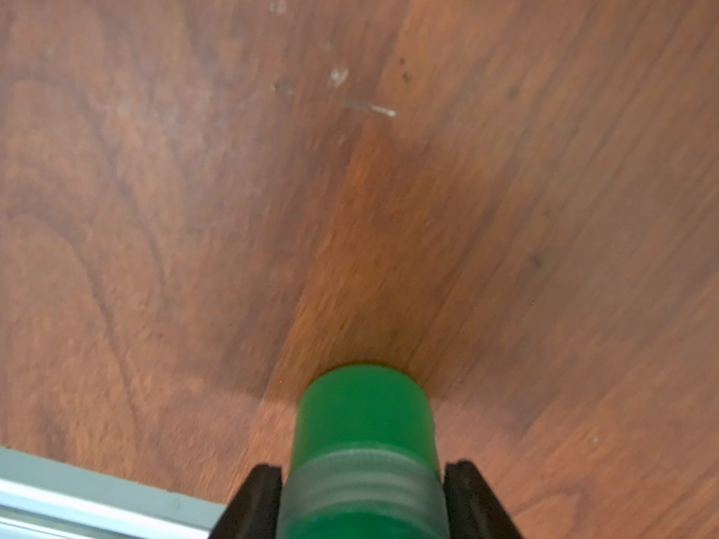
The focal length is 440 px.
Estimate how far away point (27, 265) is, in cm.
9.2
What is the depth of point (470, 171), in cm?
8.4
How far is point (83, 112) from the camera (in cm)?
7.8
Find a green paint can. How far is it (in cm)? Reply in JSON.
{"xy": [364, 432], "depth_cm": 8.9}
